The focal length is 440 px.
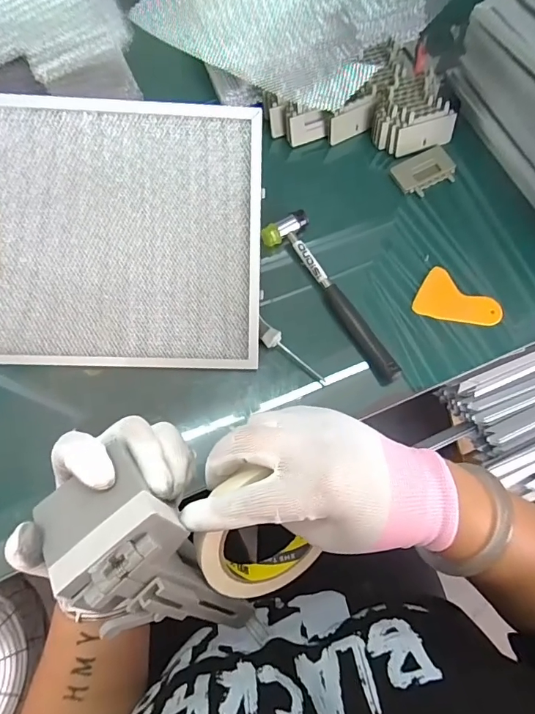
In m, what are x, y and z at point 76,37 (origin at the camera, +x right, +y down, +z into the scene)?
(-0.193, -0.324, 0.442)

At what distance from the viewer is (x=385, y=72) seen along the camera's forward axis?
0.586m

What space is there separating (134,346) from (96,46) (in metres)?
0.309

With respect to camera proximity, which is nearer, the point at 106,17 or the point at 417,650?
the point at 417,650

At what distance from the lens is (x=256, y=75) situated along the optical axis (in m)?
0.548

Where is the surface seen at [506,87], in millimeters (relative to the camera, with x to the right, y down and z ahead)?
(293, -331, 536)

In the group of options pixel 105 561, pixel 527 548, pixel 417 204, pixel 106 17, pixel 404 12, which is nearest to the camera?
pixel 105 561

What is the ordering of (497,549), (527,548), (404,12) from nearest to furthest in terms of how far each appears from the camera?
(497,549) → (527,548) → (404,12)

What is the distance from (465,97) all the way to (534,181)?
0.157 meters

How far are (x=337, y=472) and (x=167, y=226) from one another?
13.68 inches

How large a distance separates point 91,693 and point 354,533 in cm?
24.0

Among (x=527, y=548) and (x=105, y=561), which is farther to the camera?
(x=527, y=548)

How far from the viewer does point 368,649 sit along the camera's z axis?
25.6 centimetres

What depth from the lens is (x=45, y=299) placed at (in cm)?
49.2

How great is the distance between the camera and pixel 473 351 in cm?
83.2

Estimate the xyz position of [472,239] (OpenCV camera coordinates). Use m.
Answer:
(0.323, -0.186, 0.688)

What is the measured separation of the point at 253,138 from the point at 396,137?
0.234 metres

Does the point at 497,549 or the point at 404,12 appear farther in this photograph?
the point at 404,12

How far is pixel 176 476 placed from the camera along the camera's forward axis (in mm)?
266

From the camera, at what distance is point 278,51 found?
1.769 feet

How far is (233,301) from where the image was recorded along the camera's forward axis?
1.618ft

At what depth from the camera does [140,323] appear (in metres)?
0.498

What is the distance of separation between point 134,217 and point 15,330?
18.7 cm
